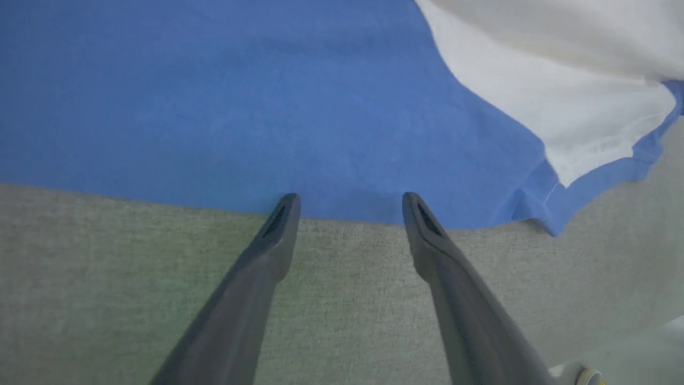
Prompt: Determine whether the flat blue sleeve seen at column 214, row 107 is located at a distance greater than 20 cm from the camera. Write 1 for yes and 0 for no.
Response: 0

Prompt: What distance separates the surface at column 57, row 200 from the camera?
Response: 8.2 cm

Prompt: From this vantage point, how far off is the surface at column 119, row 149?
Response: 8.9 cm

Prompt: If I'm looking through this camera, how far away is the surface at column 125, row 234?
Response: 8.9 cm

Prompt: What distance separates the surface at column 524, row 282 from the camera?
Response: 16.3 cm

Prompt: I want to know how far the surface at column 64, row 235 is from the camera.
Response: 8.2 cm

